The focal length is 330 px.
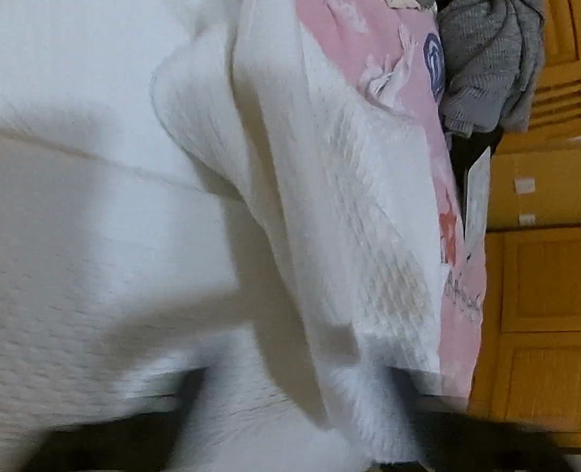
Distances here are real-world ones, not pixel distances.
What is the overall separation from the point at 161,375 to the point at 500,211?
5.020 feet

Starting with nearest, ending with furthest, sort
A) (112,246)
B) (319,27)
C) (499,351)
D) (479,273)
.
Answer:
(112,246) < (319,27) < (479,273) < (499,351)

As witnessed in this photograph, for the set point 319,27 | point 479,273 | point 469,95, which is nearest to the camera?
point 319,27

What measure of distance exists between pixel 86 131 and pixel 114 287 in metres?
0.072

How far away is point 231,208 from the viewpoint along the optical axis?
185 millimetres

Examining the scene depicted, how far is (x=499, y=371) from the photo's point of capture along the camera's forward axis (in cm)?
109.1

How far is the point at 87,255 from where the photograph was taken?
0.121 m

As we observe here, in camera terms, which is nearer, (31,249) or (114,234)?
(31,249)

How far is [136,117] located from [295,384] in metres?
0.195

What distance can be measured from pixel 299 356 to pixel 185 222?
12.3 centimetres

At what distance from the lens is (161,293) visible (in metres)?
0.148

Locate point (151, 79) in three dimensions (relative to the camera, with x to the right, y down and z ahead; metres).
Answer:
(-0.072, -0.083, 0.147)

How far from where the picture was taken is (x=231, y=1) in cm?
18.6

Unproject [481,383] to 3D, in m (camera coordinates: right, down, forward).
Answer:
(0.810, 0.609, 1.116)

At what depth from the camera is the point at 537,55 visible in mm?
402

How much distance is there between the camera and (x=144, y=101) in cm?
14.4

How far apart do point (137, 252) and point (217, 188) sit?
59 millimetres

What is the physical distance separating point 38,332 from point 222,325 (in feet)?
0.324

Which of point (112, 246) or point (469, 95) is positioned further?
point (469, 95)

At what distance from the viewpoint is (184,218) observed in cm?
16.1

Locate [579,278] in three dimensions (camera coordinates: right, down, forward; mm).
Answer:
(1265, 149, 1020)

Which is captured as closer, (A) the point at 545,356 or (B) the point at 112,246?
(B) the point at 112,246

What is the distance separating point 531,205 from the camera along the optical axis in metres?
1.155
